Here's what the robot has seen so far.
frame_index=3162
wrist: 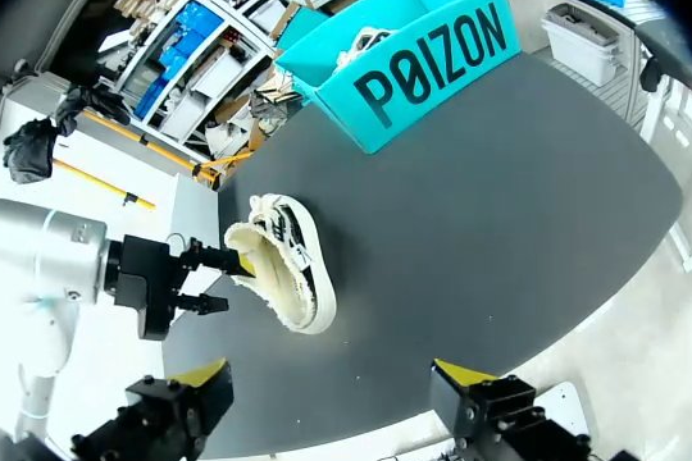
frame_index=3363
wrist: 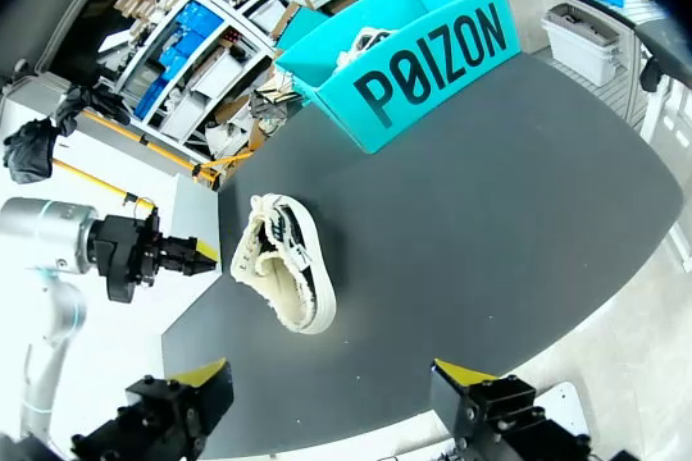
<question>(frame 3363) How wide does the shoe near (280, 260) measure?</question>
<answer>5.2 inches</answer>
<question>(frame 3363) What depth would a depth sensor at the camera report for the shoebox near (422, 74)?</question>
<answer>12.1 inches</answer>
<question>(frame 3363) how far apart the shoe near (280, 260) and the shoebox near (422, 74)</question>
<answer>14.0 inches</answer>
